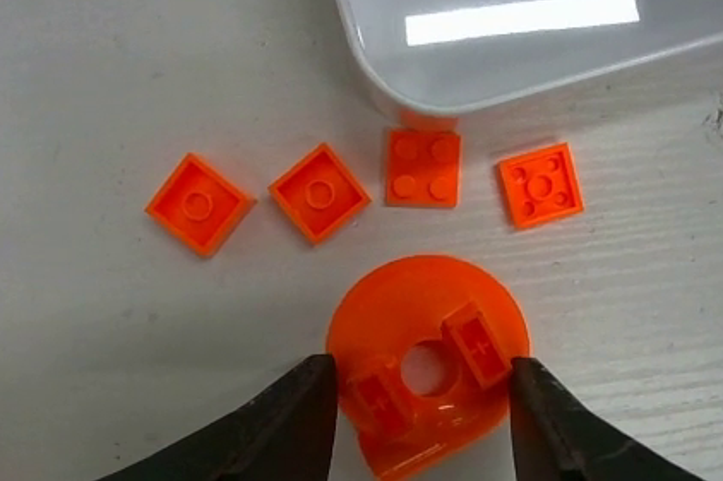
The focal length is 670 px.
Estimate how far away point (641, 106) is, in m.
0.15
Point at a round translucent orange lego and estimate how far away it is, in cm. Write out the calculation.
Pixel: (434, 307)
Opposite edges: (380, 267), (472, 441)
Apparent size = √((472 - 380)² + (441 - 267)²) = 197 px
Actual size ≈ 4.5 cm
Depth = focal length × actual size / apparent size = 670 × 4.5 / 197 = 15.3 cm
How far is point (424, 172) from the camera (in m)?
0.15
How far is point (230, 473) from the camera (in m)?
0.08
